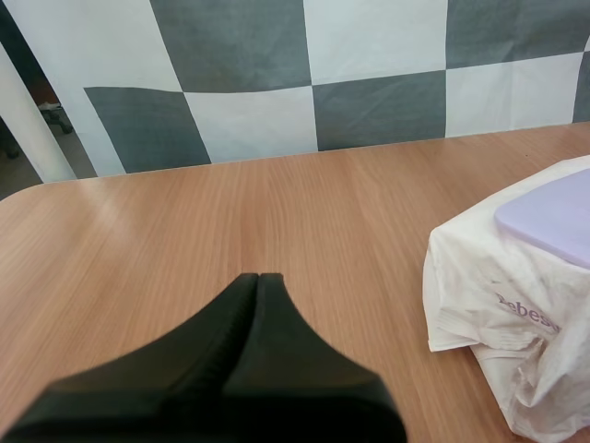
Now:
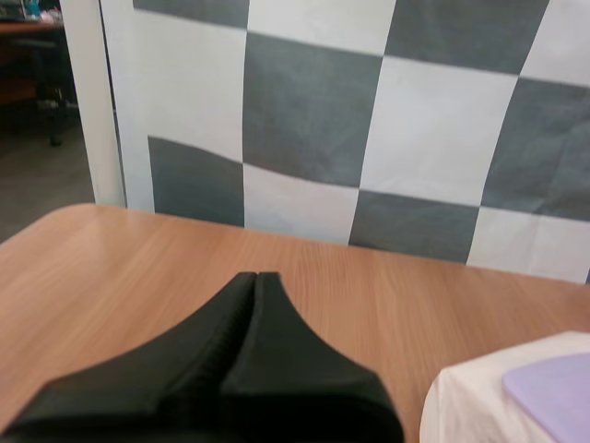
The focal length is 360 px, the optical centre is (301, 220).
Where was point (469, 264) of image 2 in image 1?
[449, 136]
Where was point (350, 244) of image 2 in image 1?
[320, 149]
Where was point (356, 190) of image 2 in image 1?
[309, 88]
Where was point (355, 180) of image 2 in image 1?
[305, 77]
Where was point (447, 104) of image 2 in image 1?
out of view
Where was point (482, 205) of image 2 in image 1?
[448, 67]
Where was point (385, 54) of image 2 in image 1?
out of view
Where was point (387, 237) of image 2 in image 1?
[356, 131]
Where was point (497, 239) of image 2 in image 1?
[472, 100]
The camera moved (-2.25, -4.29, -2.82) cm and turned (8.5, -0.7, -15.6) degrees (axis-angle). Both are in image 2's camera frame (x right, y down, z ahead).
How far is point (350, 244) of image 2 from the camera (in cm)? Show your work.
In image 1: (320, 149)
Lens distortion: small
With the camera's turn undone = (320, 149) rotated by (-8.5, 0.7, 15.6) degrees = (335, 211)
Disparity in y = 211 − 244 = -33 px
Pixels from centre = 211 − 220 = -9 px
Depth = (focal length × move down − pixels from centre × move ahead) / disparity = (360 × (-4.29) − (-9) × (-2.82)) / (-33) = (-1544.4 − 25.38) / (-33) = -1569.78 / (-33) = 47.6 cm
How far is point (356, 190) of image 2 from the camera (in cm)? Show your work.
In image 1: (309, 88)
Lens distortion: small
With the camera's turn undone = (309, 88) rotated by (-8.5, 0.7, 15.6) degrees = (340, 152)
Disparity in y = 152 − 190 = -38 px
Pixels from centre = 152 − 220 = -68 px
Depth = (focal length × move down − pixels from centre × move ahead) / disparity = (360 × (-4.29) − (-68) × (-2.82)) / (-38) = (-1544.4 − 191.76) / (-38) = -1736.16 / (-38) = 45.7 cm
